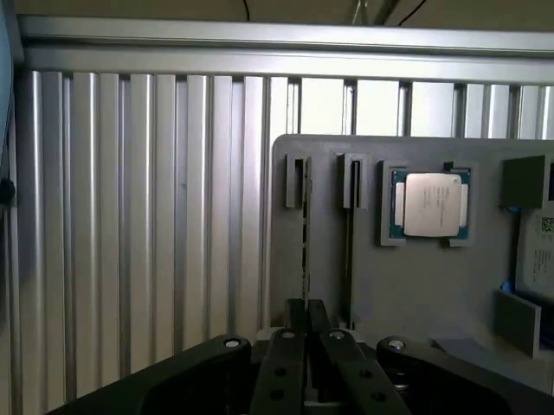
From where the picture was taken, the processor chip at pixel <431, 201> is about 22.4 centimetres away.
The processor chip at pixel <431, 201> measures 3.9 centimetres across.
